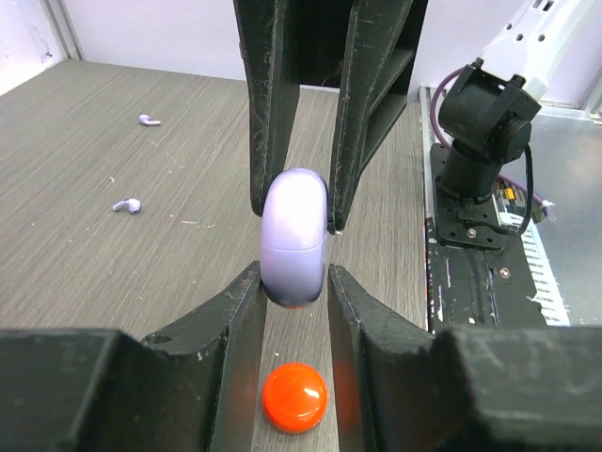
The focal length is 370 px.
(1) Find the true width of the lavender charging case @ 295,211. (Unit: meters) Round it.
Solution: 0.02
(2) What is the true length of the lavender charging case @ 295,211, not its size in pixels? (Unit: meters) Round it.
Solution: 0.05
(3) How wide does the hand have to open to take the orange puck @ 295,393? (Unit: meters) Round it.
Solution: 0.05
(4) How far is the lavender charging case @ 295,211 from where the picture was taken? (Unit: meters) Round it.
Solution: 0.12
